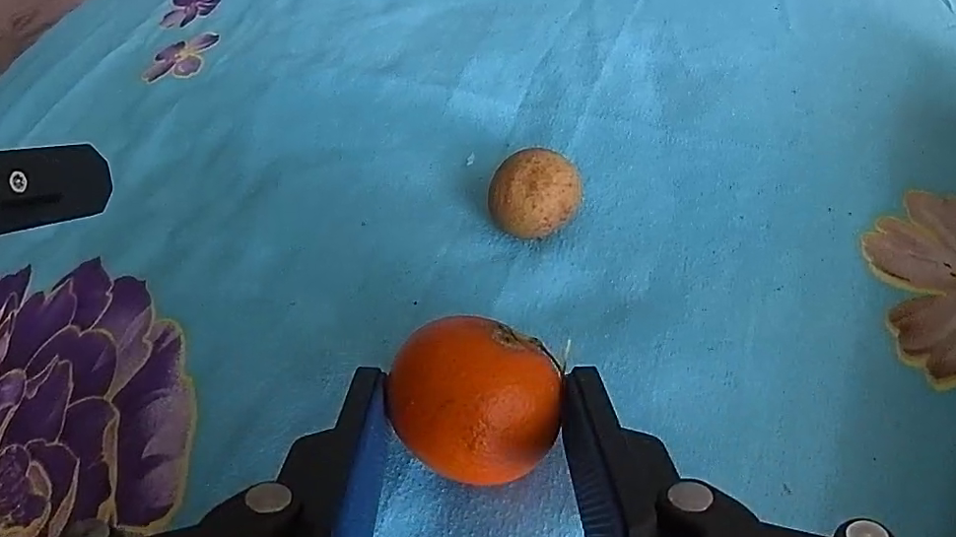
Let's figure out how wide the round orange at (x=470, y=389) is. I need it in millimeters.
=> about 34 millimeters
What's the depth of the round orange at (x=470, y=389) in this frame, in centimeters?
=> about 10.5 centimeters
